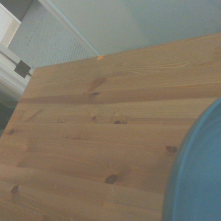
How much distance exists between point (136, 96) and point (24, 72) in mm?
1716

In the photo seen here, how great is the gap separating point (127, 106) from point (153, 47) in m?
0.17

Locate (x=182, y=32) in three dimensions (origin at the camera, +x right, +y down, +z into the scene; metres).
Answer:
(0.266, -0.289, 1.047)

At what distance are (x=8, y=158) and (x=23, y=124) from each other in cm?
11.2

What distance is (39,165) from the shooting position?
72.2cm

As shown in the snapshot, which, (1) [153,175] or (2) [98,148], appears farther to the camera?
(2) [98,148]

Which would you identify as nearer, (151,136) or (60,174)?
(151,136)

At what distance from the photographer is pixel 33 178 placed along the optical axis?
710 mm

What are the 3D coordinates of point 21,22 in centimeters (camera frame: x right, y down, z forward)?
(-112.0, -111.1, 356.0)

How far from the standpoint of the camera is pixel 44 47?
284.3 centimetres

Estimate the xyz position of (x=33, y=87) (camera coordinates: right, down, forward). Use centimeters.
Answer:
(-26.0, -7.9, 94.8)

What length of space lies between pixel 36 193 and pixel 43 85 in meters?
0.38

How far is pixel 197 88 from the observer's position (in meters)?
0.56

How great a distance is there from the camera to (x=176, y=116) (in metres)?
0.56

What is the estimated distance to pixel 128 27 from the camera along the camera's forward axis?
110.9 centimetres

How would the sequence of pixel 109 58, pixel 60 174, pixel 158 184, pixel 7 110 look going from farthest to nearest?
pixel 7 110, pixel 109 58, pixel 60 174, pixel 158 184

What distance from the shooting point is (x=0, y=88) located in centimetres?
221.9

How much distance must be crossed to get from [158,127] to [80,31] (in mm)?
790

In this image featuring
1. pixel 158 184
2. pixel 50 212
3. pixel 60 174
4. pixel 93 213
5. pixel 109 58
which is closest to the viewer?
pixel 158 184

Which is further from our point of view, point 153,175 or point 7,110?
point 7,110

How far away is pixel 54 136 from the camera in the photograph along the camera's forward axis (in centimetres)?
75.0

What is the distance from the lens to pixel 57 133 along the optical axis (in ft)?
2.46

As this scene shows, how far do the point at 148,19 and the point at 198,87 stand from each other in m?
0.55
